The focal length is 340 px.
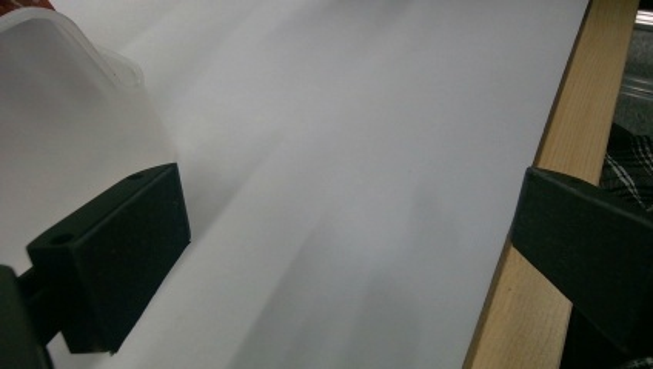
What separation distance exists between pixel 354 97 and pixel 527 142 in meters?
0.095

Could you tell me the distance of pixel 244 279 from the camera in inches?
5.57

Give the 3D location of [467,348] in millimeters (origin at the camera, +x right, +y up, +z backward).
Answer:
(51, -59, -119)

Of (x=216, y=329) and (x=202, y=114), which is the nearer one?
(x=216, y=329)

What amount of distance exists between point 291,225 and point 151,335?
71mm

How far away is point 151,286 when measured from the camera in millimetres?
77

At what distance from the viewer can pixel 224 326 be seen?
131mm

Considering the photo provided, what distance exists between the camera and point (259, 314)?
132 millimetres

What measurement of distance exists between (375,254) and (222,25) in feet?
0.699

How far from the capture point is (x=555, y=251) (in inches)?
3.08

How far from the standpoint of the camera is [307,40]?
0.233 metres

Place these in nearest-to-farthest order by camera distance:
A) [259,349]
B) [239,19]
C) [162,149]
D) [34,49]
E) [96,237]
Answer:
[96,237]
[34,49]
[259,349]
[162,149]
[239,19]

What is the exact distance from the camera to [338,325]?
0.420 ft

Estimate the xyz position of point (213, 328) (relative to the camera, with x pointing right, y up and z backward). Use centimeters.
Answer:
(-4.5, -5.7, -13.1)

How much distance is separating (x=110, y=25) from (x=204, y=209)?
0.211 m

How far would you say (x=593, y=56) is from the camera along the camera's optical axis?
212 millimetres

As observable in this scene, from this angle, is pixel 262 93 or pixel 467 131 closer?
pixel 467 131

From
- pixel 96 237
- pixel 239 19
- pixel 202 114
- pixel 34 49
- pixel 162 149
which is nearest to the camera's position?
pixel 96 237

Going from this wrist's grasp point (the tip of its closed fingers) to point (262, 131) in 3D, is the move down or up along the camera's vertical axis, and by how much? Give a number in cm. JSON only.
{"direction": "up", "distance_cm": 3.2}

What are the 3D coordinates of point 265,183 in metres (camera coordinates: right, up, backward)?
(-0.031, 0.001, -0.168)

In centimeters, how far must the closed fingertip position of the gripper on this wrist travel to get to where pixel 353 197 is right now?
4.9

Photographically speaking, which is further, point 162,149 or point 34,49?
point 162,149

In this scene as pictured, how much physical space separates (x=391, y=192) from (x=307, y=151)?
0.165 ft

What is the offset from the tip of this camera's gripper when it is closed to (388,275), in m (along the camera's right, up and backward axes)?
(0.016, -0.036, -0.026)

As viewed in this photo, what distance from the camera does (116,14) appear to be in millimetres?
277

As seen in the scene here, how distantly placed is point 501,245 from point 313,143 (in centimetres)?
10.2

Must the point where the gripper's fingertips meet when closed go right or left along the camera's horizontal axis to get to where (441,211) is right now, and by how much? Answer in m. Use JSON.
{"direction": "right", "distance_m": 0.042}
